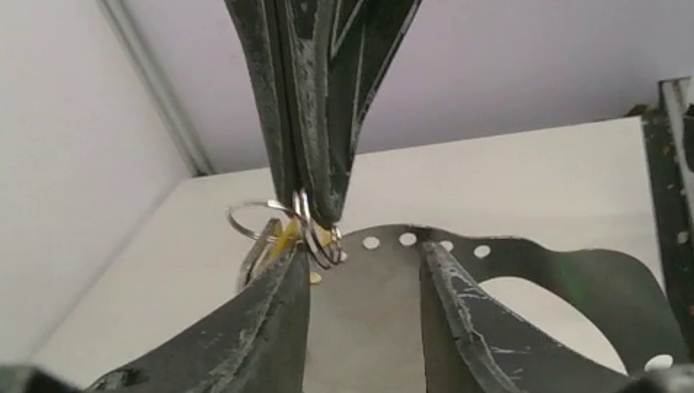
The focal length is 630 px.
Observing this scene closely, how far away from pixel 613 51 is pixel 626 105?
0.265 ft

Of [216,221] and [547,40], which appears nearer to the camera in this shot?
[547,40]

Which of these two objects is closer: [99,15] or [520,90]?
[520,90]

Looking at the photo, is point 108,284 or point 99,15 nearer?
point 108,284

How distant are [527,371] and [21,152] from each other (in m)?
0.833

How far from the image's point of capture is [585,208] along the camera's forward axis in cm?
65.0

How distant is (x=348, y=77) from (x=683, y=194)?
1.878 ft

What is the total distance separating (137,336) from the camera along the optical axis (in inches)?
29.10

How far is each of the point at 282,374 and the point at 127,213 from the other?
0.895m

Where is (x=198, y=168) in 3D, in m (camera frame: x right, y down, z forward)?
(-0.252, -0.049, 1.077)

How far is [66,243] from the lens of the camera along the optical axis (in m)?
0.838

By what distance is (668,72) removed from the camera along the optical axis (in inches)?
30.67

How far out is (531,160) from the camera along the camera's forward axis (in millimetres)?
756

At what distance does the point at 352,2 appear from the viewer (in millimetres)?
150

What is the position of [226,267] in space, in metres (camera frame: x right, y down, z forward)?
(-0.151, 0.088, 0.794)

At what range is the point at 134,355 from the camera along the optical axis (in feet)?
2.333

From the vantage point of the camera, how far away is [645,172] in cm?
66.8

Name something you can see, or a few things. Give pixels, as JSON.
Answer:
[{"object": "split rings", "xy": [310, 242]}]
